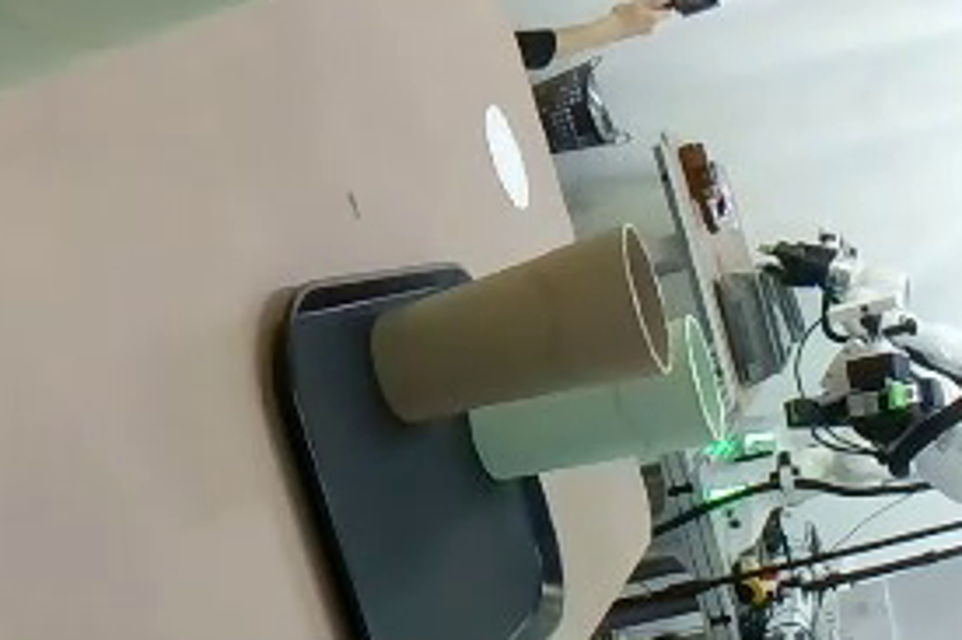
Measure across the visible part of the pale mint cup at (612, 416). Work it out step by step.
Real size ≈ 16.5 cm
Edge pixels: (490, 472), (713, 371)
Apparent size = sqrt((713 - 490)^2 + (472 - 371)^2) = 245 px
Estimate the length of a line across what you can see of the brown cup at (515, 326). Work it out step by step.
Real size ≈ 7.3 cm
Edge pixels: (501, 269), (533, 398)
Apparent size = sqrt((533 - 501)^2 + (398 - 269)^2) = 133 px
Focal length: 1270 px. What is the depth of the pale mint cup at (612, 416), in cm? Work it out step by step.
Distance from the camera = focal length * real size / apparent size = 1270 * 16.5 / 245 = 85.5 cm
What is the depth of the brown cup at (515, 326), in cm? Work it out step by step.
Distance from the camera = focal length * real size / apparent size = 1270 * 7.3 / 133 = 69.7 cm
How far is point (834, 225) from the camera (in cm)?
333.7
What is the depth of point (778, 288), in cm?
280.2
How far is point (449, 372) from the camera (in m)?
0.700
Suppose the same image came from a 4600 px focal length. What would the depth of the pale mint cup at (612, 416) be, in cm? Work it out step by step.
Distance from the camera = focal length * real size / apparent size = 4600 * 16.5 / 245 = 309.8 cm
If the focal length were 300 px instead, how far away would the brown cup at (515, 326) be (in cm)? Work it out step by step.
Distance from the camera = focal length * real size / apparent size = 300 * 7.3 / 133 = 16.5 cm
